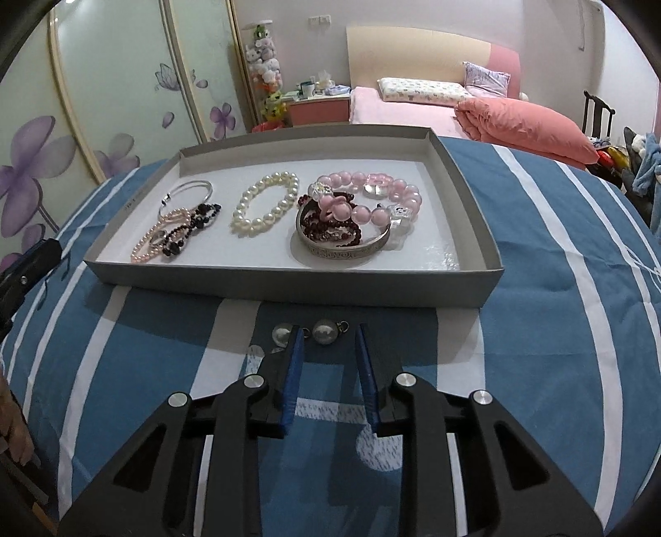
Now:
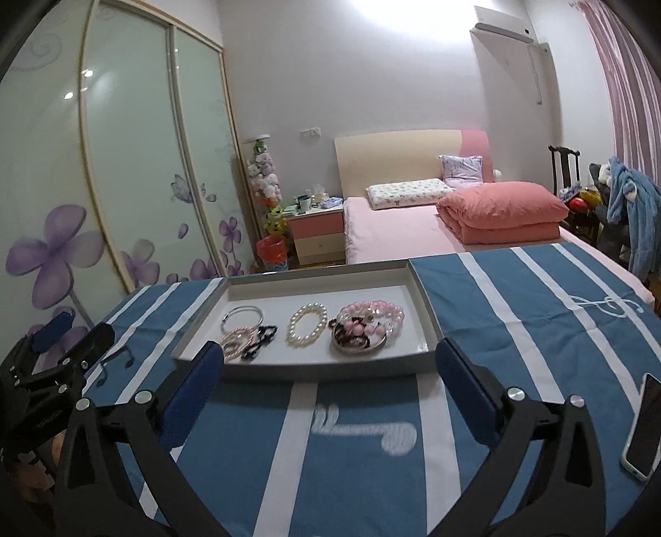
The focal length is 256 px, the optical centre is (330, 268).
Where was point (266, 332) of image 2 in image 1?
[207, 214]
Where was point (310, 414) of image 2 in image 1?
[239, 359]
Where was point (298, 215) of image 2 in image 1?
[299, 101]
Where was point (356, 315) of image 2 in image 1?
[342, 190]
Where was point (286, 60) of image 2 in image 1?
out of view
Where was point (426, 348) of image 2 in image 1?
[455, 264]
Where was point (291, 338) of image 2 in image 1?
[238, 222]
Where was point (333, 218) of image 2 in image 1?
[338, 106]
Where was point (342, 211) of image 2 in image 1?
[348, 99]
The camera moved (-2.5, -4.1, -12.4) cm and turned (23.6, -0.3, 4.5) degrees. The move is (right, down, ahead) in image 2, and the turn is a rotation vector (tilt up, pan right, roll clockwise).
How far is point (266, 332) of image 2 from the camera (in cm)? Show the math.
Match in image 1: (207, 214)
Lens distortion: too large to triangulate
Depth ≈ 34.2 cm
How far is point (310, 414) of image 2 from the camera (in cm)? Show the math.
Match in image 1: (239, 359)
Lens distortion: too large to triangulate
Depth ≈ 22.1 cm
